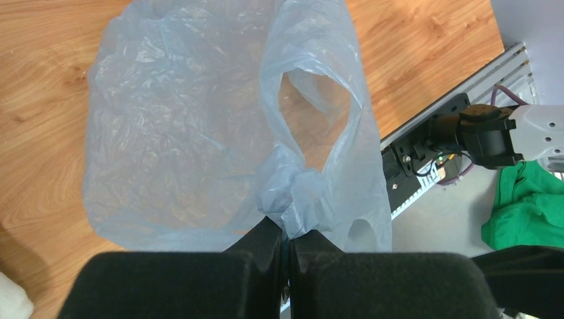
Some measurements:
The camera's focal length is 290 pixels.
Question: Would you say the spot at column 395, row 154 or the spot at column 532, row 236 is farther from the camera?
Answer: It's the spot at column 532, row 236.

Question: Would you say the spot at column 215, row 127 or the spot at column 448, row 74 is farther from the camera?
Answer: It's the spot at column 448, row 74.

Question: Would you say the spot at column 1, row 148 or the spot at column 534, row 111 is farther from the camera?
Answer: It's the spot at column 534, row 111.

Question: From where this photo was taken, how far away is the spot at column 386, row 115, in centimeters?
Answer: Depth: 47.9 cm.

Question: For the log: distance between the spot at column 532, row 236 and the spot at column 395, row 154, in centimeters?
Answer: Close to 39.0 cm.

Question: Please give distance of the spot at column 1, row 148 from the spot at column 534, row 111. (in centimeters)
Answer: That's roughly 61.6 cm.

